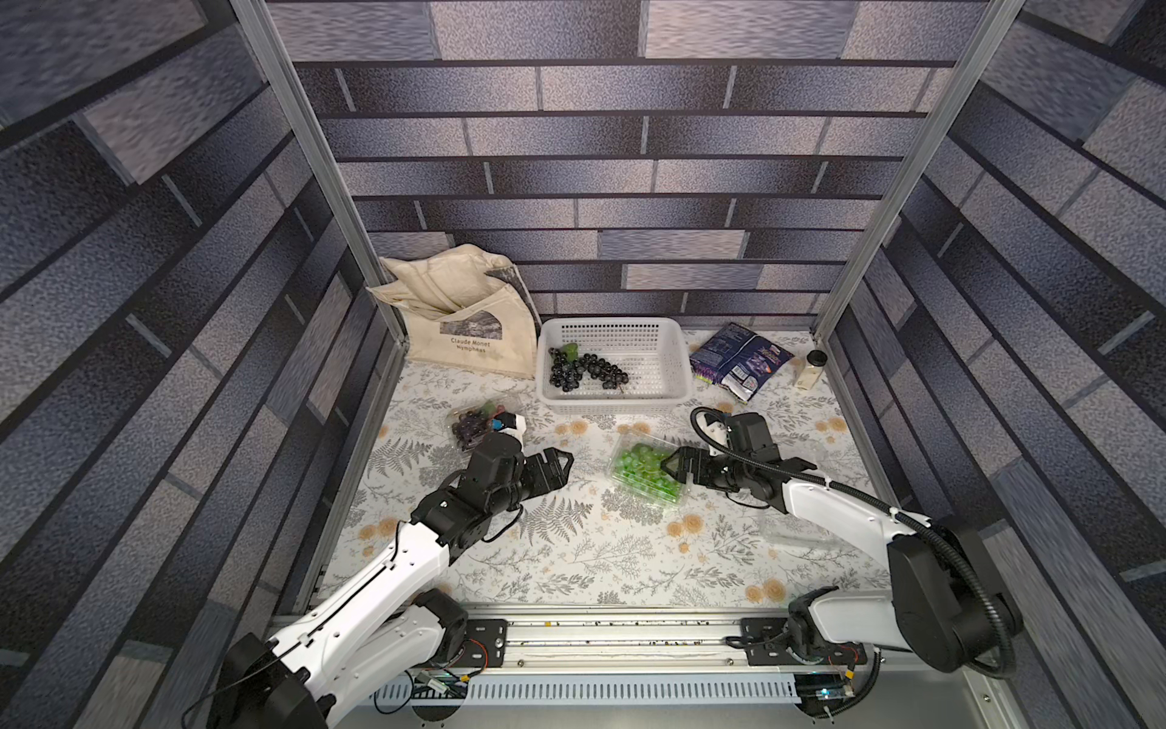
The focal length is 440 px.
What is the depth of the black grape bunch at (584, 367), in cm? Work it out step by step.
Actual size ≈ 17.6 cm
Edge pixels: (549, 367), (618, 367)
Apparent size = 618 - 549 = 69 px
Depth = focal length · actual size / apparent size = 440 · 17.6 / 69 = 112.2 cm
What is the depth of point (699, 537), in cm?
87.5
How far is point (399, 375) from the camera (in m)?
1.148
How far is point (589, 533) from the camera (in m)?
0.880
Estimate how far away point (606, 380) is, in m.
1.092
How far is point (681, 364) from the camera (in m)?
1.033
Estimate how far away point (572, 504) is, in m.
0.917
